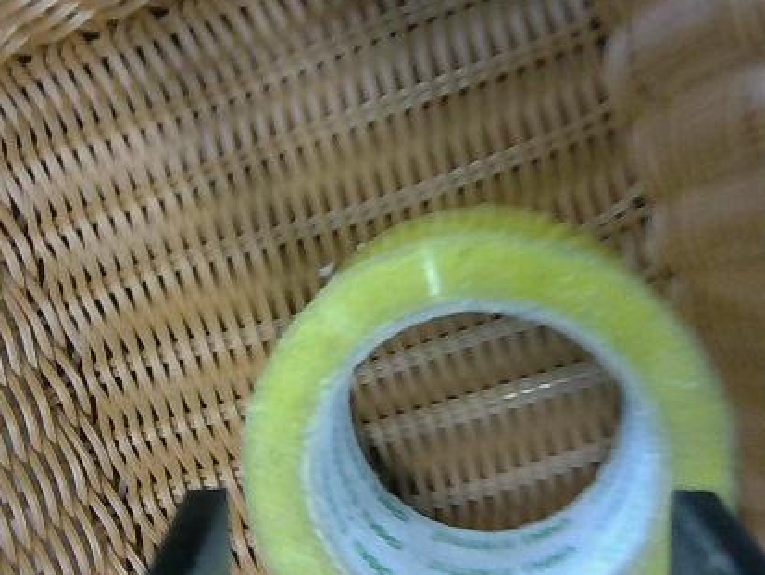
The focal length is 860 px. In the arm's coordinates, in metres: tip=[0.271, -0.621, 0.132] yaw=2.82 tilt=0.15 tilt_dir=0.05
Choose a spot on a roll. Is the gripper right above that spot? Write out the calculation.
Roll: at (486, 256)
Spot straight below the gripper: (468, 344)
Offset right in the image ≈ 0.006 m
Offset up in the image ≈ 0.039 m
Image right, in the arm's axes = (cos(yaw), sin(yaw)) = (cos(2.82), sin(2.82)) = (-0.949, 0.316)
Image up, in the arm's axes = (-sin(yaw), cos(yaw)) = (-0.316, -0.949)
Move = offset right × image right + offset up × image up = 0.006 × (-0.949, 0.316) + 0.039 × (-0.316, -0.949) = (-0.018, -0.035) m
Target = tip + move = (0.271, -0.621) + (-0.018, -0.035) = (0.253, -0.656) m
Distance to move = √((-0.018)² + (-0.035)²) = 0.039 m
Lined up (within 0.02 m)? 0.039 ≥ 0.02, so no
